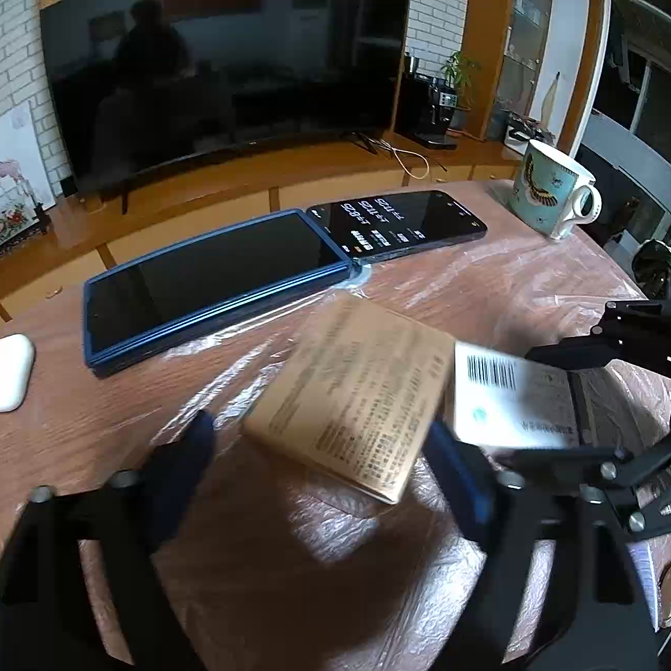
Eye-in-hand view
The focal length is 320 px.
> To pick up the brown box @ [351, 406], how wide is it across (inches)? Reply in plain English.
Close to 1.7 in.
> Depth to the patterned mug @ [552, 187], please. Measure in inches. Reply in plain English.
The camera is 8.7 in from the patterned mug @ [552, 187].
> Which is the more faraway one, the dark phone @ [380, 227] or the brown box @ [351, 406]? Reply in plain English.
The more distant is the dark phone.
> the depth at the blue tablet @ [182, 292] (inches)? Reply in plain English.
About 6.3 in.
